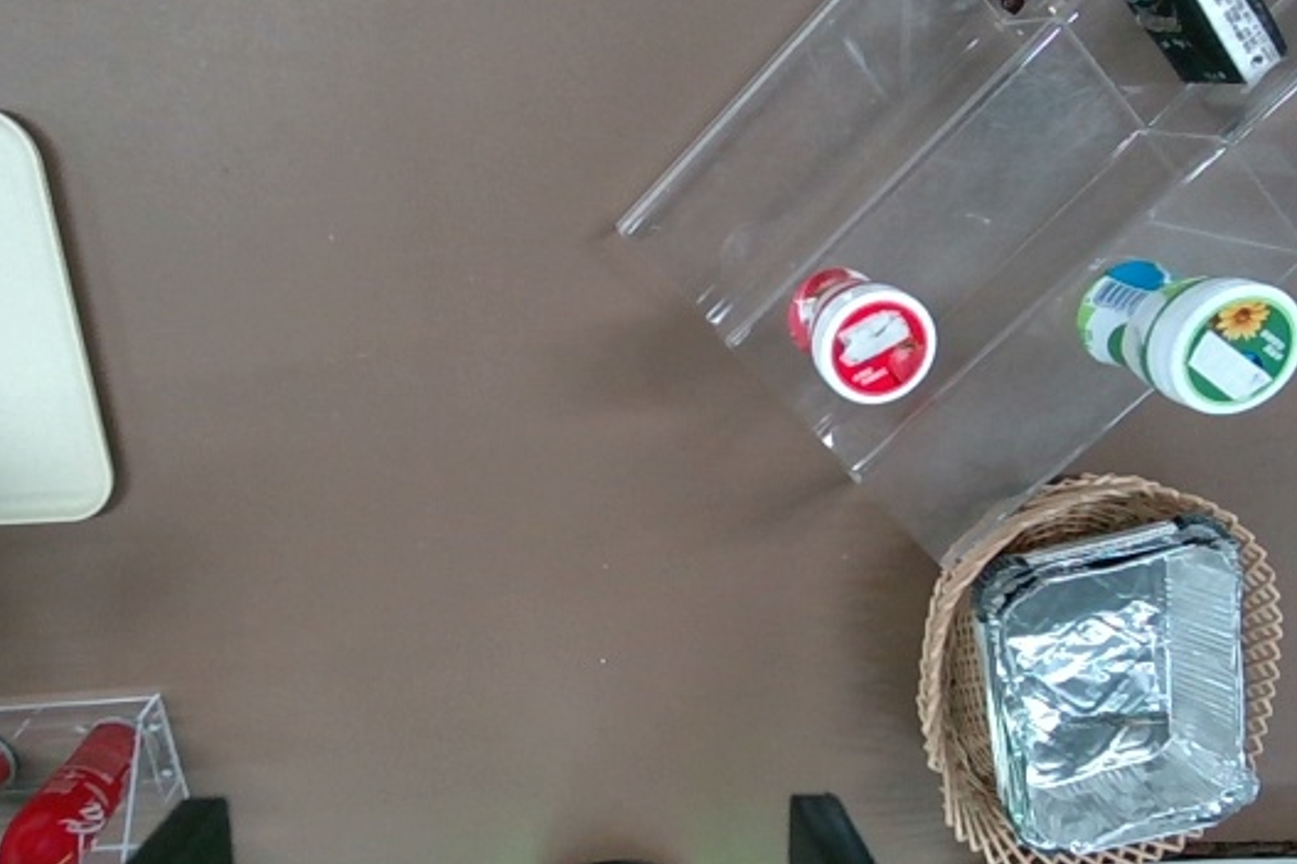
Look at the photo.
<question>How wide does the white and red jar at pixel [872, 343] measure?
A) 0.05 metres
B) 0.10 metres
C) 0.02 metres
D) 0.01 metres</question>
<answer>A</answer>
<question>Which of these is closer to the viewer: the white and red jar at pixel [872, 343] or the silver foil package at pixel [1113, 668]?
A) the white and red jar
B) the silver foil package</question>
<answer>A</answer>
